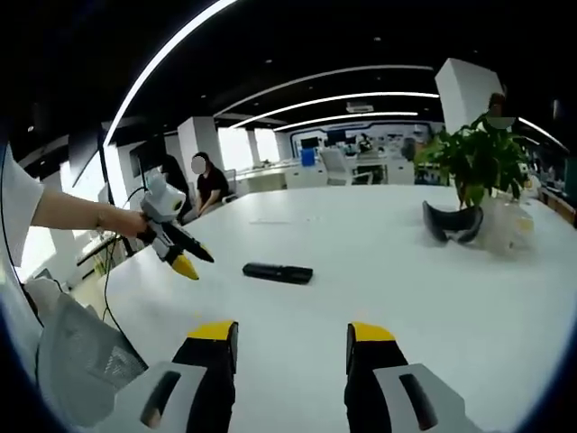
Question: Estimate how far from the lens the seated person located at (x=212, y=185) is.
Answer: The seated person located at (x=212, y=185) is at a depth of 2037 mm.

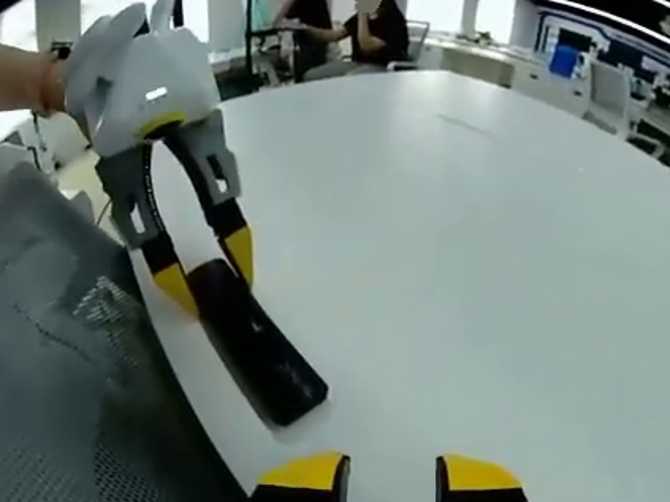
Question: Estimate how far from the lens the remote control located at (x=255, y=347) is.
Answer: The remote control located at (x=255, y=347) is at a depth of 196 mm.

